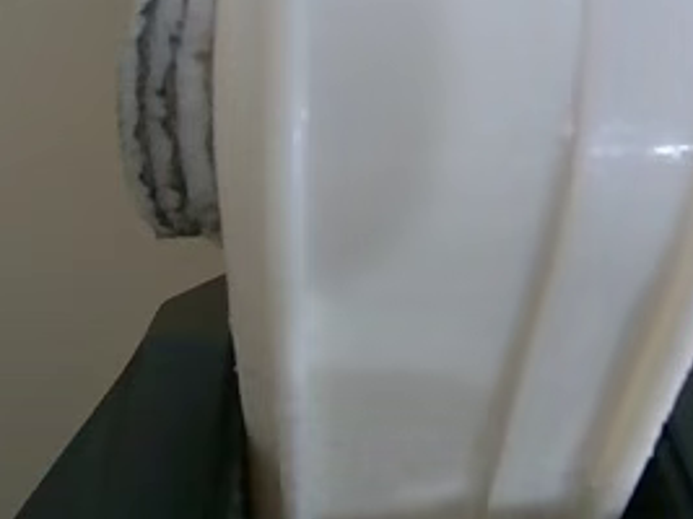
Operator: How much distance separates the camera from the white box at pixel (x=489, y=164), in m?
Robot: 0.058 m
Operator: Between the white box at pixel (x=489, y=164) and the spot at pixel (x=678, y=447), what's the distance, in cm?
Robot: 2.5 cm
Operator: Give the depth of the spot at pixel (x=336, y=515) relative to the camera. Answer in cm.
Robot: 6.7 cm
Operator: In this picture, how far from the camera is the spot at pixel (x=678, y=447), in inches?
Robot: 2.7 in
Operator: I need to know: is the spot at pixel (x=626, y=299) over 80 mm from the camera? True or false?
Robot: False
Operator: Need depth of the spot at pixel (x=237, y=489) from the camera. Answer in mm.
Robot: 67 mm
